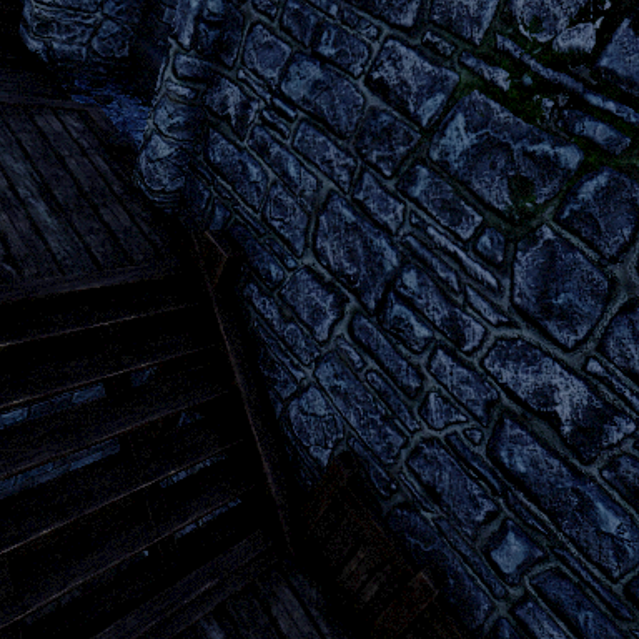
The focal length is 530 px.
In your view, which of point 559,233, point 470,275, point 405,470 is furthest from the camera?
point 405,470

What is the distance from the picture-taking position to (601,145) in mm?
2487

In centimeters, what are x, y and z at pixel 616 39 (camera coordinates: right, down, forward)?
(147, -137, 231)

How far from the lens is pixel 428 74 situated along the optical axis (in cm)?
309

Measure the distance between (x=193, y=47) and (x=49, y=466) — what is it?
4844mm

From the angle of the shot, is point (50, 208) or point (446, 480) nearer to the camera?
point (446, 480)

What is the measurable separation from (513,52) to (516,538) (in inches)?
114

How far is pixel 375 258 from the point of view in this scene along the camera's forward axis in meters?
3.72

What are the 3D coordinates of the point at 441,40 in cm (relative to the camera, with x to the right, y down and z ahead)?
(75, -170, 297)

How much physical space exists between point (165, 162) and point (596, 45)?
3.88 meters

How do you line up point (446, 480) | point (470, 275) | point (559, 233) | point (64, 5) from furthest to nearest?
1. point (64, 5)
2. point (446, 480)
3. point (470, 275)
4. point (559, 233)

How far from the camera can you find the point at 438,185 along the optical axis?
3221 millimetres

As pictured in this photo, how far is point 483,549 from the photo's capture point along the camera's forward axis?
11.8ft

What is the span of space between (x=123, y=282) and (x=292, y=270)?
1.38 metres

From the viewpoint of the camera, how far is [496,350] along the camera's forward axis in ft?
10.5

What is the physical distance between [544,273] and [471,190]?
2.15 feet

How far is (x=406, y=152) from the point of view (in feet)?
10.9

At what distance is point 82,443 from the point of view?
13.2ft

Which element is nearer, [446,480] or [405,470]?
[446,480]

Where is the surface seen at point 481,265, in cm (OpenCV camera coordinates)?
(99, -33, 313)

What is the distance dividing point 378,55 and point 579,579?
134 inches

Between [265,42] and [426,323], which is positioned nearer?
[426,323]

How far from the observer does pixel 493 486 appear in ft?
11.3
